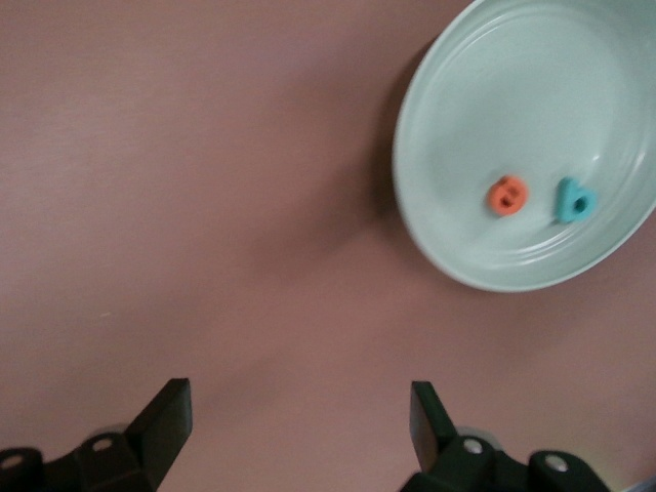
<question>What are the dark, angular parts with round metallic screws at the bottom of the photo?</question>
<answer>They are the fingers of a robot gripper.</answer>
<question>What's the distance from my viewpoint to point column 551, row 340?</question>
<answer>Approx. 335 millimetres</answer>
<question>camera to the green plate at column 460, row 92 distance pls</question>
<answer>Approx. 247 millimetres</answer>
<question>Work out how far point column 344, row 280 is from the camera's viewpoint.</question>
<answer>Approx. 287 millimetres</answer>
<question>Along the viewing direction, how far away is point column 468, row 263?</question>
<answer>Approx. 286 millimetres</answer>
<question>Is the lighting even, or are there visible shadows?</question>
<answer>Soft light with visible shadows</answer>
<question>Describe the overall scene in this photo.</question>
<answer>A pale green plate holding two small pieces, one orange and one blue, sits on a pinkish surface at the upper right. Two black gripper fingers reach in from the bottom edge. The rest of the surface is mostly empty.</answer>
